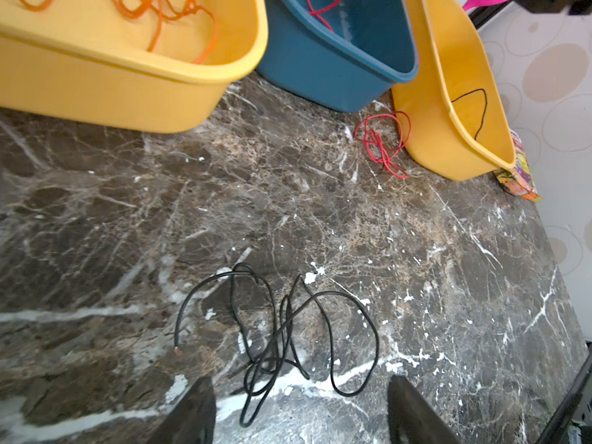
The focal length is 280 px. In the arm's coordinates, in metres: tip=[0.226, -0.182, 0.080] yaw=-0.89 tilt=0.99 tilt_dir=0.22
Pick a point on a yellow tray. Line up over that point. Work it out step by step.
Yellow tray: pixel (67, 62)
Spot straight below the gripper: (220, 381)
Offset right in the image ~ -0.088 m
Offset up in the image ~ 0.106 m
Image right, in the arm's axes = (cos(yaw), sin(yaw)) = (cos(-0.89), sin(-0.89)) = (0.629, -0.777)
Image up, in the arm's axes = (-sin(yaw), cos(yaw)) = (0.777, 0.629)
Move = offset right * image right + offset up * image up = -0.088 * (0.629, -0.777) + 0.106 * (0.777, 0.629) = (0.027, 0.135) m
Goal = tip + move = (0.226, -0.182) + (0.027, 0.135) = (0.253, -0.047) m
Length of the move = sqrt(0.027**2 + 0.135**2) = 0.138 m
Lined up already (within 0.02 m)? 0.138 >= 0.02, so no
